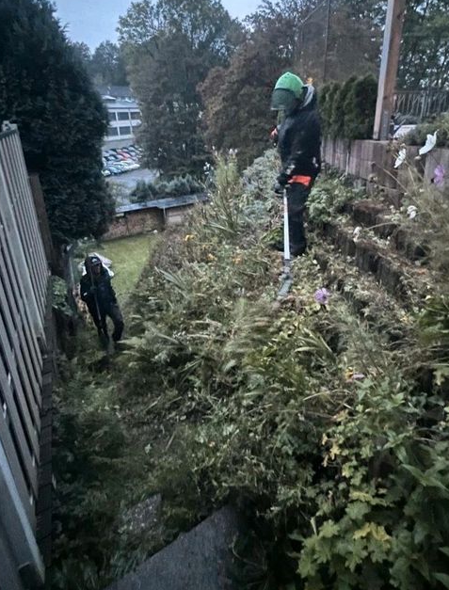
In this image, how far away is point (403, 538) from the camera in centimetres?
121

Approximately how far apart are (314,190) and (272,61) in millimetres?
8074

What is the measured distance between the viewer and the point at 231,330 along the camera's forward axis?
3118mm

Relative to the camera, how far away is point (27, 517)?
5.81 ft

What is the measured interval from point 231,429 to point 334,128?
459cm

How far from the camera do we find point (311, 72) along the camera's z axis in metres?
7.26

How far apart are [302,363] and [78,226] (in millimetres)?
5190

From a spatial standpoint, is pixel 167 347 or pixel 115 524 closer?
pixel 115 524

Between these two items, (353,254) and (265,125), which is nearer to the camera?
(353,254)

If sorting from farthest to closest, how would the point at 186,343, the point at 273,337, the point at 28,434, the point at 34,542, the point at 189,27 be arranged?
the point at 189,27 → the point at 186,343 → the point at 273,337 → the point at 28,434 → the point at 34,542

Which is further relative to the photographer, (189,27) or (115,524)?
(189,27)

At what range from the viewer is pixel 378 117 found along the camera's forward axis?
13.0 feet

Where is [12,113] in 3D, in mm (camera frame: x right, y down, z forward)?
(-3071, -2685, 4990)

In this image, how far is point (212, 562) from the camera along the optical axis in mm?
1859

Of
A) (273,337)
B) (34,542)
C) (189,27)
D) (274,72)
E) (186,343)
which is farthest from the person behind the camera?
(189,27)

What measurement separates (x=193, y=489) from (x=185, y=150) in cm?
1818

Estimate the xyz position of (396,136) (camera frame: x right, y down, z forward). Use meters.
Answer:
(1.98, -1.82, 3.66)

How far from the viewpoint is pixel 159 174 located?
18495 mm

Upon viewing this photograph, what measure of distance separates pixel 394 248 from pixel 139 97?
1879cm

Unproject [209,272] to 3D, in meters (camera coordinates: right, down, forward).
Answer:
(-0.16, -0.30, 4.14)

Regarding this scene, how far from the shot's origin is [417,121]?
409 centimetres

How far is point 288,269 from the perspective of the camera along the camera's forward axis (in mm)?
3423

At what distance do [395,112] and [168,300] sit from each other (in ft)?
16.2
